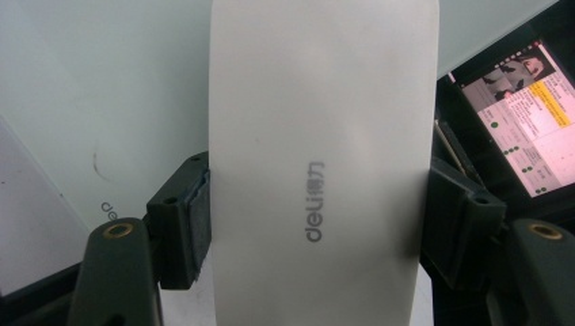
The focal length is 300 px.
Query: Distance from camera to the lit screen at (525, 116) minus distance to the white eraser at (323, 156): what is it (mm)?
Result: 1221
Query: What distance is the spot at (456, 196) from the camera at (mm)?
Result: 75
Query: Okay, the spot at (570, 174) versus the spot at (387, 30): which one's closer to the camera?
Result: spot at (387, 30)
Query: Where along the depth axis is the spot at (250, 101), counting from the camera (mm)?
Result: 86
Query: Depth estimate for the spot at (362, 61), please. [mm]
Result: 84
